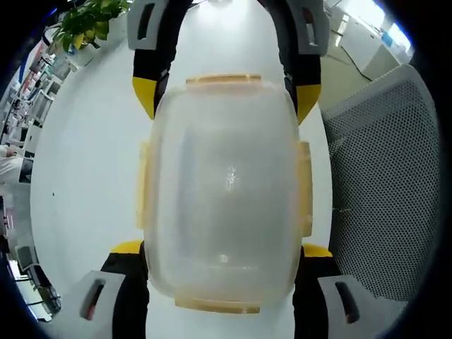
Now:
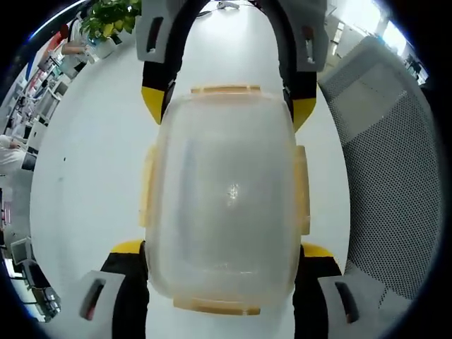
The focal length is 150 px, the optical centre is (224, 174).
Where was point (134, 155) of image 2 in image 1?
[108, 219]
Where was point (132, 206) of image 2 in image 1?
hidden
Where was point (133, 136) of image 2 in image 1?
[103, 196]
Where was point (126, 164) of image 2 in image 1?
[104, 226]
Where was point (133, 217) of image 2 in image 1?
hidden
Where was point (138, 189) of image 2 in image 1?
hidden
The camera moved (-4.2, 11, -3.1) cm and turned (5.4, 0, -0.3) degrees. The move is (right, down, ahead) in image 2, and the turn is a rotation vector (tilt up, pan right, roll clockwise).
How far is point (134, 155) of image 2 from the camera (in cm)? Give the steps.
Match in image 1: (108, 219)
Lens distortion: too large to triangulate
Estimated depth ≈ 19.1 cm
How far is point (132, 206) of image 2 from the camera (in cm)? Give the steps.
Match in image 1: hidden, so can't triangulate
Estimated depth ≈ 17.2 cm
